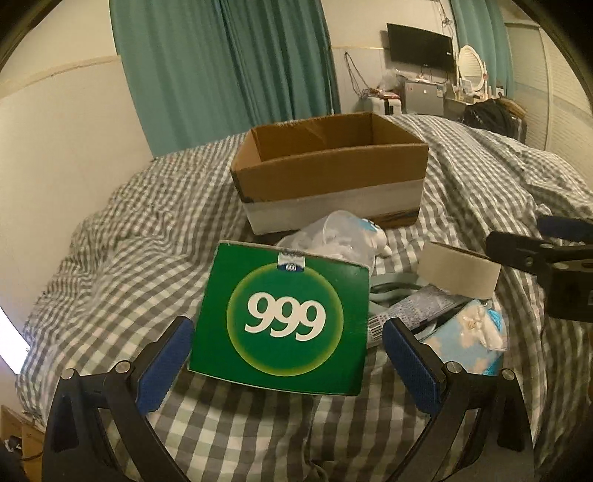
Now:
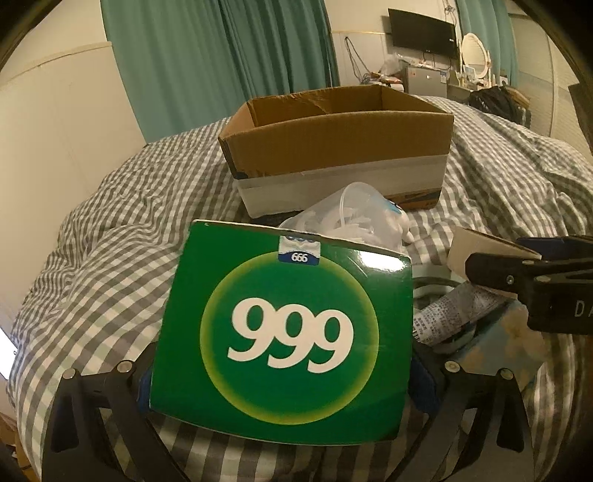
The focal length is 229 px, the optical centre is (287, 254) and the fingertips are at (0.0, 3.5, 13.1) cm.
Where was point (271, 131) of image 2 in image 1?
[273, 165]
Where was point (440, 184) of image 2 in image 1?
[418, 204]
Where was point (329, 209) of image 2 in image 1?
[317, 230]
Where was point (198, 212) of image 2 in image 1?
[208, 227]
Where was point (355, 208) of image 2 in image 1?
[337, 230]
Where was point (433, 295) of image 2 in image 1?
[401, 297]
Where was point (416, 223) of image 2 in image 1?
[395, 238]
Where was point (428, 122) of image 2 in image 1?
[407, 153]
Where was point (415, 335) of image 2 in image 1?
[379, 326]
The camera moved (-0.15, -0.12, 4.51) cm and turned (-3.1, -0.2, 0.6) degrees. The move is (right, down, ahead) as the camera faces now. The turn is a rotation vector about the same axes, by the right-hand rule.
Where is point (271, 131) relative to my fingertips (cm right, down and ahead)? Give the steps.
Match in image 1: (273, 165)
Lens distortion: too large to triangulate
Estimated depth ≈ 15.6 cm
Right of the camera ≈ -1.2 cm
Down from the camera ≈ -9.3 cm
Offset = (right, down, depth) - fingertips = (-1.2, -9.3, 15.6) - (0.0, 3.5, 13.1) = (-1.2, -12.8, 2.5) cm
Is that point where the fingertips would close? no
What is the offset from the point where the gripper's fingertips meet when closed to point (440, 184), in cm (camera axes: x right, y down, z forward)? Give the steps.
Match in image 1: (418, 204)
Lens distortion: too large to triangulate
Estimated depth ≈ 19.9 cm
Right of the camera ≈ 16.5 cm
Down from the camera ≈ -7.6 cm
Offset = (right, down, depth) - fingertips = (16.5, -7.6, 19.9) - (0.0, 3.5, 13.1) = (16.5, -11.1, 6.8) cm
Is that point where the fingertips would close? no
